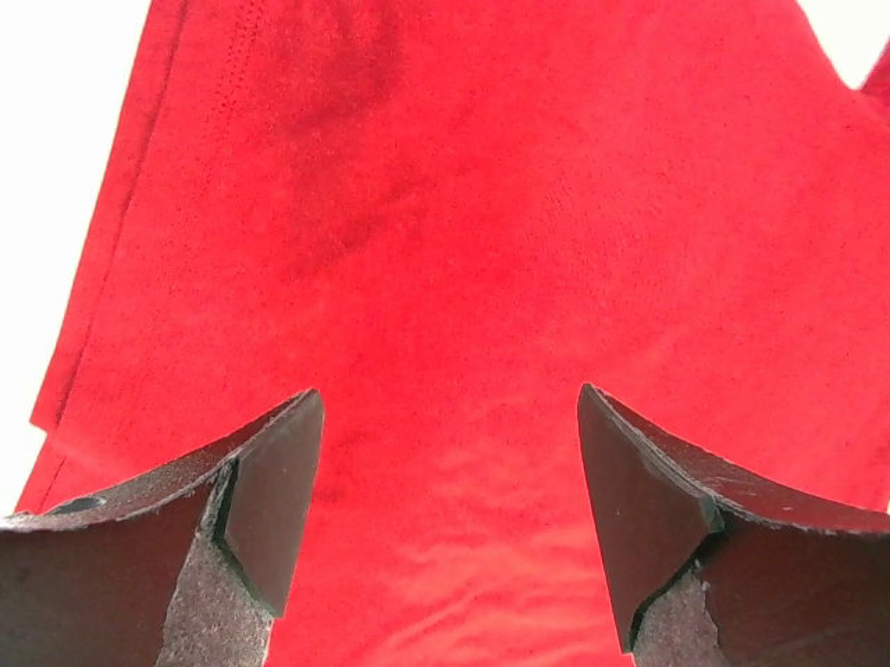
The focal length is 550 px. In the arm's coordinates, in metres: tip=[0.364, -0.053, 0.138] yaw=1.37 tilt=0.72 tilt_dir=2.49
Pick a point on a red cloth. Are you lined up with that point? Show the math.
Red cloth: at (440, 214)
Going straight down, the gripper lands at: (356, 317)
Gap right in the picture ≈ 0.042 m
Gap up in the picture ≈ 0.047 m
Picture right, in the arm's axes = (cos(yaw), sin(yaw)) = (cos(1.37), sin(1.37)) = (0.199, 0.980)
Picture up, in the arm's axes = (-sin(yaw), cos(yaw)) = (-0.980, 0.199)
Move = gap right * picture right + gap up * picture up = 0.042 * (0.199, 0.980) + 0.047 * (-0.980, 0.199) = (-0.038, 0.051) m
Goal = tip + move = (0.364, -0.053) + (-0.038, 0.051) = (0.326, -0.002) m
Distance to move = sqrt((-0.038)^2 + 0.051^2) = 0.064 m
Lined up (within 0.02 m)? 0.064 >= 0.02, so no
